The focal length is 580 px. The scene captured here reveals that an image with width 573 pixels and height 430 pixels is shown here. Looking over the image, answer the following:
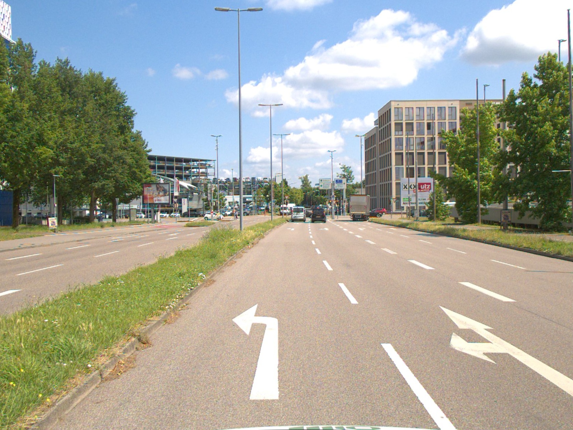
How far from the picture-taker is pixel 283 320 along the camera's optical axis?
8325 millimetres

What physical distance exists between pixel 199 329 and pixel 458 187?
4566cm

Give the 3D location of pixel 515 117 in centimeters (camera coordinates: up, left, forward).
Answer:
(566, -1402, 3490)

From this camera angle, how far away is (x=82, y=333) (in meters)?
6.12

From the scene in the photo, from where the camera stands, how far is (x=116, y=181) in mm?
78246

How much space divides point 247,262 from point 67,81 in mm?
51959

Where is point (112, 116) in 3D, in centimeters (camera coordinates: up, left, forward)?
(1195, 2234, 7481)

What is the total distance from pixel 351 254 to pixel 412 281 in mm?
8420

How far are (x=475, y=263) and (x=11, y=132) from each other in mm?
38924

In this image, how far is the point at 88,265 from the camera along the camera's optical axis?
59.2ft

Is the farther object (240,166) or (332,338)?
(240,166)

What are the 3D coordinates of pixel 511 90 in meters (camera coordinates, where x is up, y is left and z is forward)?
(7.64, -14.44, 36.66)

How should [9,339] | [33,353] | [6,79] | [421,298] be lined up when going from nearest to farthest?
[33,353]
[9,339]
[421,298]
[6,79]

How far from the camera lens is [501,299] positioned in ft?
35.2

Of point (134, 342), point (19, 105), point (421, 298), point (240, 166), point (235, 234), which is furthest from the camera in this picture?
point (19, 105)

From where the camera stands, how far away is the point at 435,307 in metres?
9.61

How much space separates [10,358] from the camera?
5288 millimetres

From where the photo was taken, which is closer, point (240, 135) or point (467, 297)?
point (467, 297)

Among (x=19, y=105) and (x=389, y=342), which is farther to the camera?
(x=19, y=105)

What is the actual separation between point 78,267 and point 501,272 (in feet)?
40.3

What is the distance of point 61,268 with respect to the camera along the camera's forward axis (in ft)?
57.1

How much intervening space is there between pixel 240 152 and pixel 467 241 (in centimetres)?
1308

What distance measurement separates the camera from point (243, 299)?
10362 millimetres
